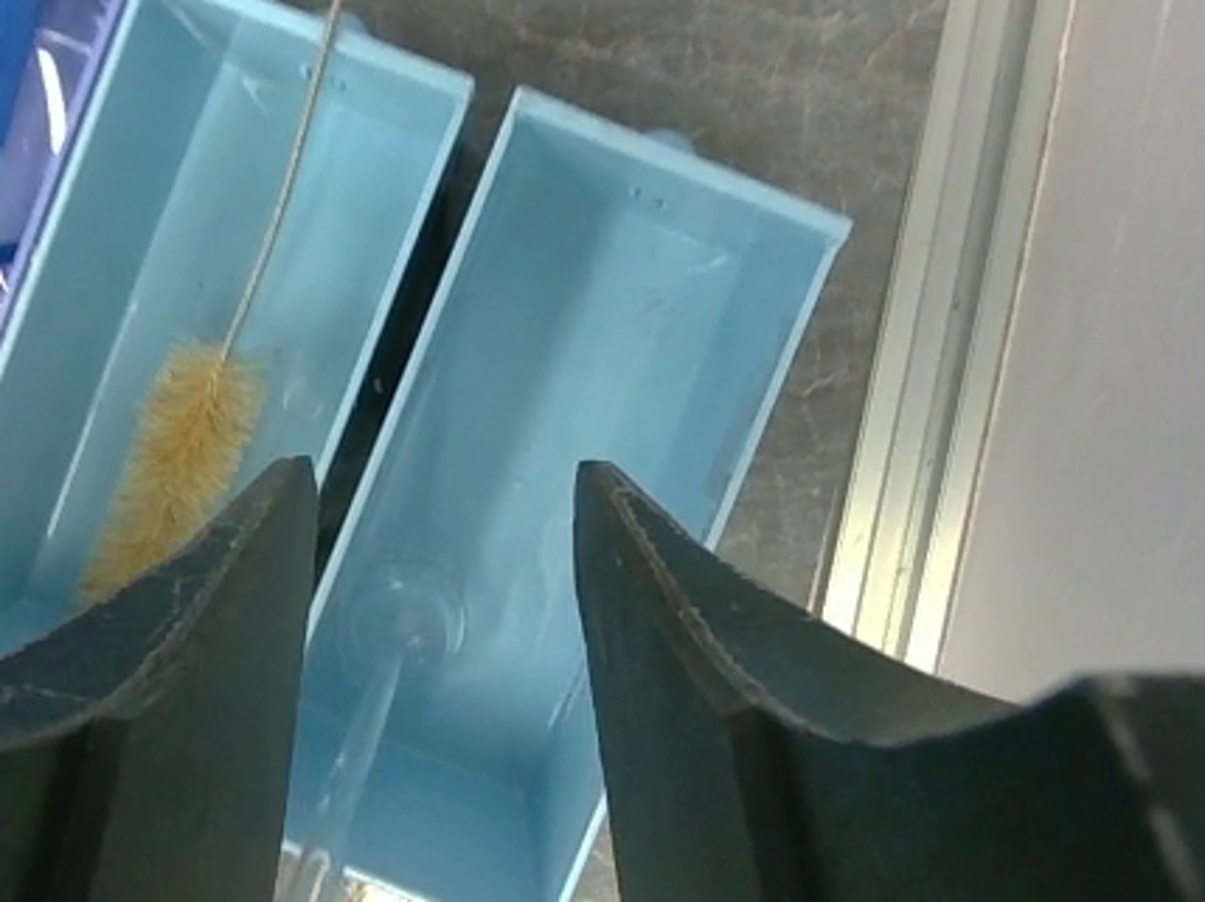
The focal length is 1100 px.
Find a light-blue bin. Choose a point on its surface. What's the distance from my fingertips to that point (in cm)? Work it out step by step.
Where the fingertips would meet: pixel (444, 493), depth ≈ 14.9 cm
Light-blue bin: pixel (627, 288), depth ≈ 29.8 cm
Ahead = object depth - fingertip depth = 29.8 - 14.9 = 14.9 cm
Right of the fingertips ≈ 4.8 cm
Down from the fingertips ≈ -3.5 cm
Straight-line distance = sqrt(ahead^2 + right^2 + down^2) = sqrt(14.9^2 + 4.8^2 + (-3.5)^2) = 16.0 cm
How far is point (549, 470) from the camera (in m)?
0.299
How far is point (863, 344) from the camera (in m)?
0.302
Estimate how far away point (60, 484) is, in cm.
29.2
